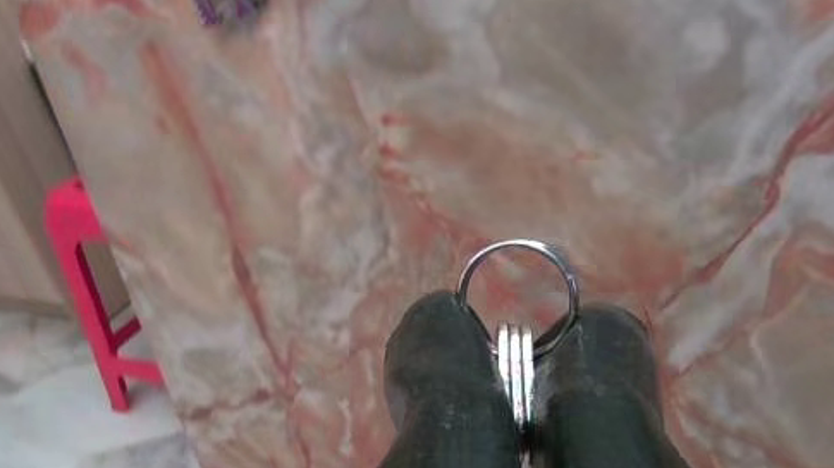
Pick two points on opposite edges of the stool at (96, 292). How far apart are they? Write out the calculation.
Physical size ≈ 33.9 cm
Edges: (55, 189), (131, 377)
Apparent size = sqrt((131 - 55)^2 + (377 - 189)^2) = 203 px
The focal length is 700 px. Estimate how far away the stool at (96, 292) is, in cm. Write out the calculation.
Depth = focal length * physical size / apparent size = 700 * 33.9 / 203 = 116.9 cm
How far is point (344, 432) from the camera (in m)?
0.656
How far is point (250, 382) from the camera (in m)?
0.655
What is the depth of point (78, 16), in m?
0.490
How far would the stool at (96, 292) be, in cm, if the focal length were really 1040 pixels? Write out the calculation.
Depth = focal length * physical size / apparent size = 1040 * 33.9 / 203 = 173.7 cm
